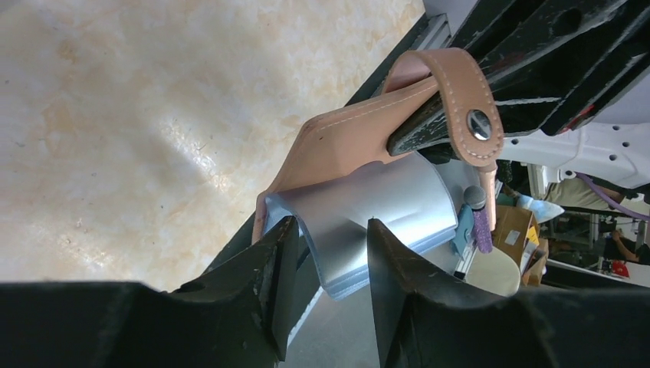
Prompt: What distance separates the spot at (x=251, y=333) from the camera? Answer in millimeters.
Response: 68 mm

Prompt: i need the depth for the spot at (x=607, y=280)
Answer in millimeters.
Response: 3749 mm

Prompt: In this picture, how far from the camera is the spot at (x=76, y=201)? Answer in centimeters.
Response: 24.8 cm

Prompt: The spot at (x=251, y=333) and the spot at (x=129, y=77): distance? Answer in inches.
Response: 10.7 in

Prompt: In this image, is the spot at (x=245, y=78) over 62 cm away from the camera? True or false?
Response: false

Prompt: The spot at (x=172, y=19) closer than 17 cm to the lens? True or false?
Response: false

